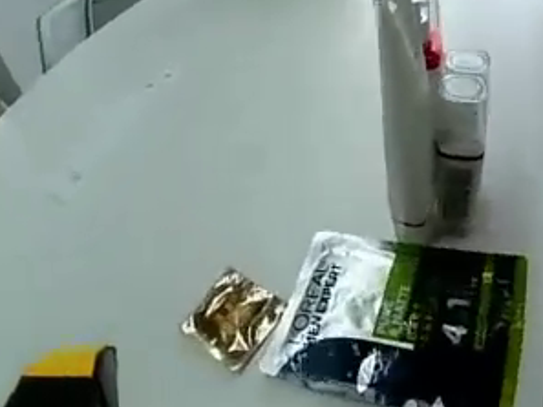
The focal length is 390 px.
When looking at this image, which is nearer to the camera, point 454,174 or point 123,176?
point 454,174

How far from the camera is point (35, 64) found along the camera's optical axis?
88.07 inches

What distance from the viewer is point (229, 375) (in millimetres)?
242

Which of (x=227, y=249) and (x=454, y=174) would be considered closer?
(x=454, y=174)

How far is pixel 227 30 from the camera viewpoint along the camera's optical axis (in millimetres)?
650

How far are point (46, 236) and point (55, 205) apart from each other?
0.164ft

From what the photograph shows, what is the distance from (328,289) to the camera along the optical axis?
261 millimetres

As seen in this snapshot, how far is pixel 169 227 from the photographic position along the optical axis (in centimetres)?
35.2

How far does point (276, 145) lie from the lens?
0.384 meters

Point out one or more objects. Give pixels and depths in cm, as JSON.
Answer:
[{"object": "gold sachet", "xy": [233, 318], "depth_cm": 27.0}, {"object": "tube", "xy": [404, 103], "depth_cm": 16.8}]

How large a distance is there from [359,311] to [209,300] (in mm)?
113

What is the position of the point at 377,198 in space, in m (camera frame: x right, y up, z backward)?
(0.085, 0.004, -0.302)

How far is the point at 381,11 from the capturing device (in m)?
0.132

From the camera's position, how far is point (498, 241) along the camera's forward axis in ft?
0.790

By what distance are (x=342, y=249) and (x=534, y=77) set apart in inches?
11.86

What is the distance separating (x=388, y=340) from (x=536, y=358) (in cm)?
9.6

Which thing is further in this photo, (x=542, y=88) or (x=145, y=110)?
(x=145, y=110)

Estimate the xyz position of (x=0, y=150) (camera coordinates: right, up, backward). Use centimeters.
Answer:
(-56.0, 9.1, -64.2)
